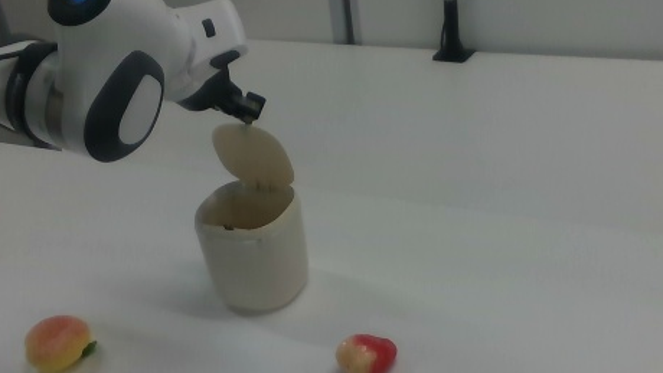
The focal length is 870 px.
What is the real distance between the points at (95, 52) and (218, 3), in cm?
17.6
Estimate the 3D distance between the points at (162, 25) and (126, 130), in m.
0.110
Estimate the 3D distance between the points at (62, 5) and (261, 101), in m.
0.284
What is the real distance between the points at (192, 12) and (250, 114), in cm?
14.8
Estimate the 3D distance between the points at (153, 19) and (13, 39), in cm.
15.5
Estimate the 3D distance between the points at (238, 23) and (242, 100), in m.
0.119
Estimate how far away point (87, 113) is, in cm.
81.4
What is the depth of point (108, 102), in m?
0.818
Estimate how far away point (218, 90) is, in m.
0.984
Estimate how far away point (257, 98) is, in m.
1.027
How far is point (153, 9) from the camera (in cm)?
83.8
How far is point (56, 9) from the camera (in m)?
0.803
